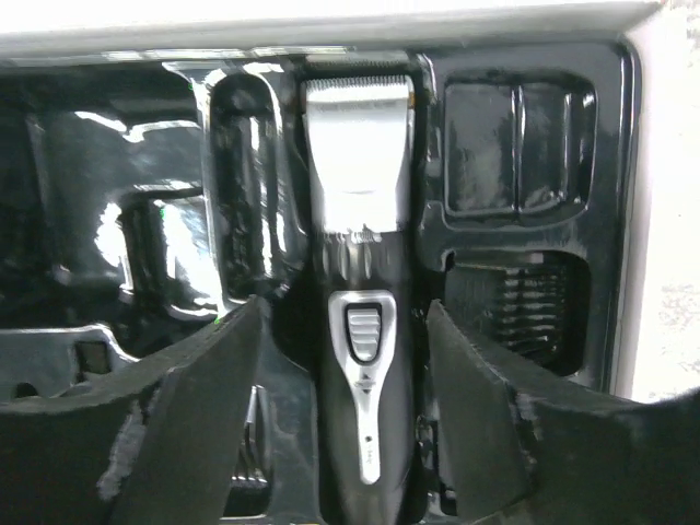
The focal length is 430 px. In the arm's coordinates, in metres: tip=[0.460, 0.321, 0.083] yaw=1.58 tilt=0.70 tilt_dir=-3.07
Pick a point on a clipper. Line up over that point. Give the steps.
Clipper: at (358, 117)
Spot straight below the gripper: (345, 307)
Error right in the picture ≈ 0.005 m
Error up in the picture ≈ 0.068 m
Picture right, in the arm's axes = (cos(yaw), sin(yaw)) = (cos(1.58), sin(1.58)) = (-0.009, 1.000)
Picture up, in the arm's axes = (-sin(yaw), cos(yaw)) = (-1.000, -0.009)
Move = error right × picture right + error up × picture up = 0.005 × (-0.009, 1.000) + 0.068 × (-1.000, -0.009) = (-0.068, 0.004) m
Goal = tip + move = (0.460, 0.321) + (-0.068, 0.004) = (0.392, 0.325) m
Length of the move = √((-0.068)² + 0.004²) = 0.068 m
Lined up already (within 0.02 m)? 0.068 ≥ 0.02, so no
